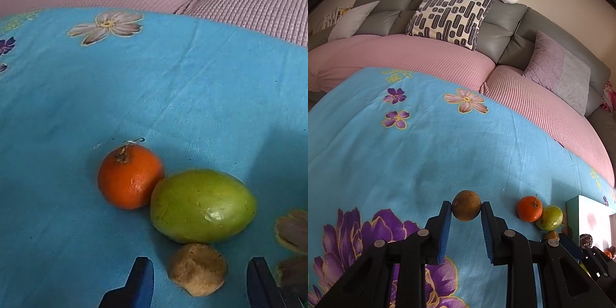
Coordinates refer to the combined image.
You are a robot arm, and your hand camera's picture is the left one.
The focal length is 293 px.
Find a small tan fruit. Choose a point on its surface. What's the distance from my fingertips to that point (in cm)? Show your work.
Where the fingertips would meet: pixel (199, 270), depth ~ 12.9 cm
Small tan fruit: pixel (197, 269), depth ~ 12.1 cm
Ahead = object depth - fingertip depth = 12.1 - 12.9 = -0.8 cm
Right of the fingertips ~ -0.1 cm
Down from the fingertips ~ -0.3 cm
Total distance = sqrt(ahead**2 + right**2 + down**2) = sqrt((-0.8)**2 + (-0.1)**2 + (-0.3)**2) = 0.9 cm
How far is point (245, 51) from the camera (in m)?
0.247
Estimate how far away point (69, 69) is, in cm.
23.3
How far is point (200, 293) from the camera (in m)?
0.124
